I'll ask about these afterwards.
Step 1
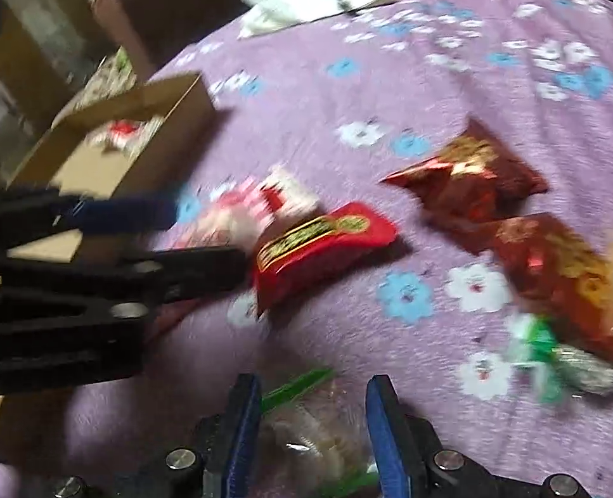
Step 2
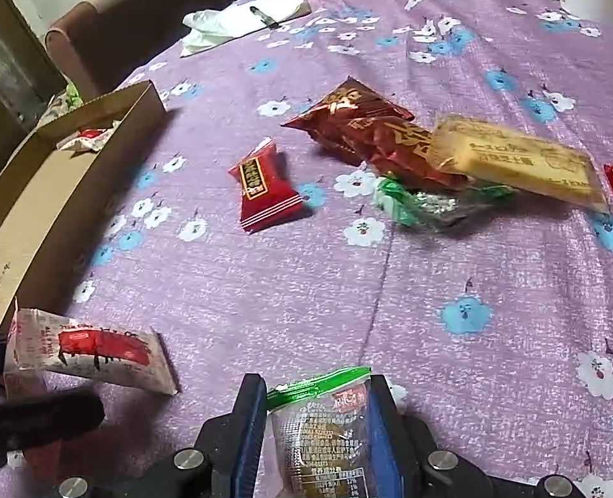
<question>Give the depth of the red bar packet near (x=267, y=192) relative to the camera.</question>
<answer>The depth is 0.201 m.</answer>
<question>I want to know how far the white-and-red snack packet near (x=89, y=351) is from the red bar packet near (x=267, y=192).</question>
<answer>~0.117 m</answer>
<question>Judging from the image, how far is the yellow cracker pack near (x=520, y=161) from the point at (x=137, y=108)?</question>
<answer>It's about 0.309 m.</answer>
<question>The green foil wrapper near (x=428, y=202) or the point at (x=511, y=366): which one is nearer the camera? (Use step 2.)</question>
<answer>The point at (x=511, y=366) sits closer.</answer>
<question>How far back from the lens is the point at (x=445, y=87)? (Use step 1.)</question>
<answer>The camera is 0.222 m from the point at (x=445, y=87).</answer>
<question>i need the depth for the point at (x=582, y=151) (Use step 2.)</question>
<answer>Its depth is about 0.156 m.</answer>
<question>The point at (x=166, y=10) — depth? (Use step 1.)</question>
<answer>I'd say 1.119 m.</answer>
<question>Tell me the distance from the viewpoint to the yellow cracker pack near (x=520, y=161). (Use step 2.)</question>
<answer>The depth is 0.150 m.</answer>
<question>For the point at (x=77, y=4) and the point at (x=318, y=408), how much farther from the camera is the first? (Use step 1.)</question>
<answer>Depth difference is 2.199 m.</answer>
